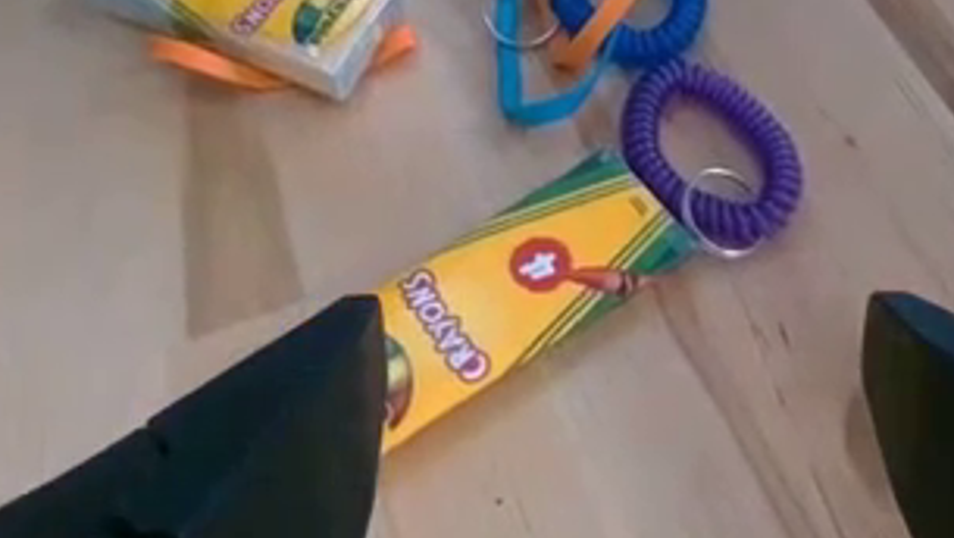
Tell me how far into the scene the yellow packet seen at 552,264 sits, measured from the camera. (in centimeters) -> Its depth is about 25.0 centimeters.
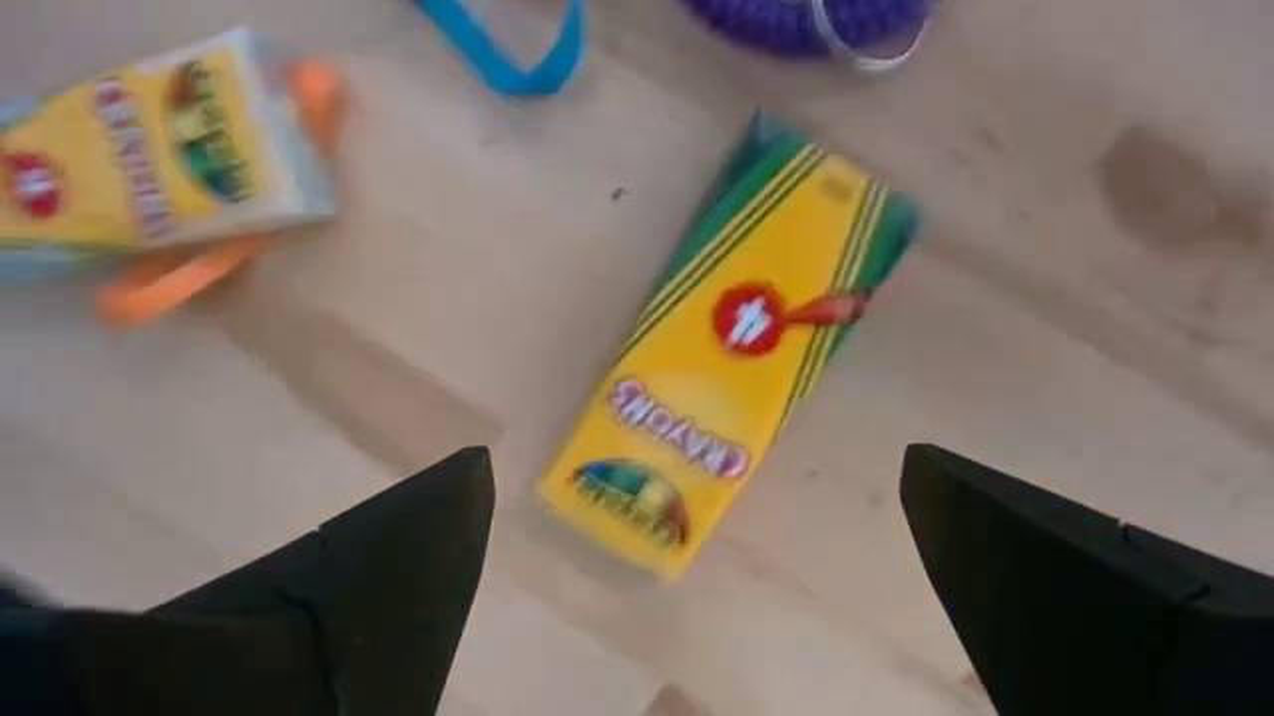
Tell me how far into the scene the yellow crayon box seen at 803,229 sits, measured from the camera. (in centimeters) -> Its depth is about 12.6 centimeters.
